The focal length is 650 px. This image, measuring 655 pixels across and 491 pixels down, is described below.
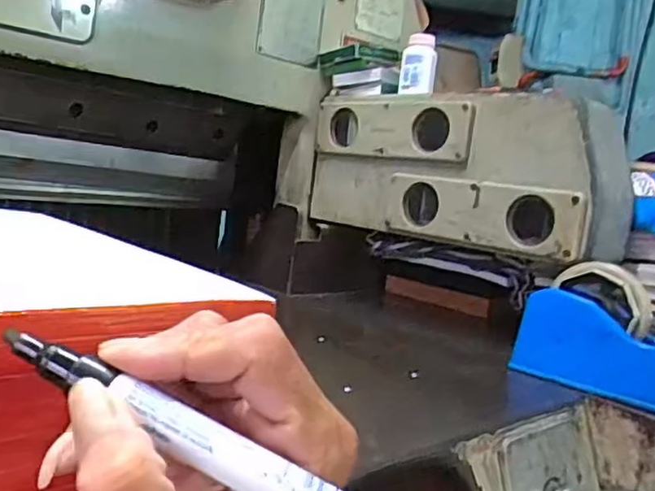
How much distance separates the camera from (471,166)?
2.376 feet

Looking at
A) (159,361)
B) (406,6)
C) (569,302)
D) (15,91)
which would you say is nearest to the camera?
(159,361)

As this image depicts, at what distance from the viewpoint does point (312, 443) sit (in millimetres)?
196

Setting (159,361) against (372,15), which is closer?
(159,361)

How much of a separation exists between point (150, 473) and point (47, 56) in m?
0.582

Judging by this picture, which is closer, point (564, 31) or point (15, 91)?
point (15, 91)

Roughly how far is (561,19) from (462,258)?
3.671 ft

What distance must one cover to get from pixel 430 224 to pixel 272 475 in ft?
1.966

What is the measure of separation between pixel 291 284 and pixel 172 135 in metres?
0.252

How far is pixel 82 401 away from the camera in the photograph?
0.177 meters

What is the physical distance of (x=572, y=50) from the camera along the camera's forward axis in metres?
1.720

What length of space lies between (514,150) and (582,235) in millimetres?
114

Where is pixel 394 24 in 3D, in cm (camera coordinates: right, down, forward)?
(9.9, -33.0, 97.6)

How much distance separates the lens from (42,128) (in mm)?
724

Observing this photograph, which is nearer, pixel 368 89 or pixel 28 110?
pixel 28 110

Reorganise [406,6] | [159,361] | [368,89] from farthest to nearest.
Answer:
1. [406,6]
2. [368,89]
3. [159,361]

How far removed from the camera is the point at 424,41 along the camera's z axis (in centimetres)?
85.1

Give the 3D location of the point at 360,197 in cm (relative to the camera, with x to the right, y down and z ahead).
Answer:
(4.3, -6.2, 84.4)

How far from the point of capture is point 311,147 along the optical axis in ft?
2.925

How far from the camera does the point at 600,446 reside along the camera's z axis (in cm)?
57.1

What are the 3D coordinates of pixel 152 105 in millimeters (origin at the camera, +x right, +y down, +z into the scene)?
(-215, -173, 788)

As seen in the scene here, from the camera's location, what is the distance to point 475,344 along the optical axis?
2.832 feet

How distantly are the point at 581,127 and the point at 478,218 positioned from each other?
137mm
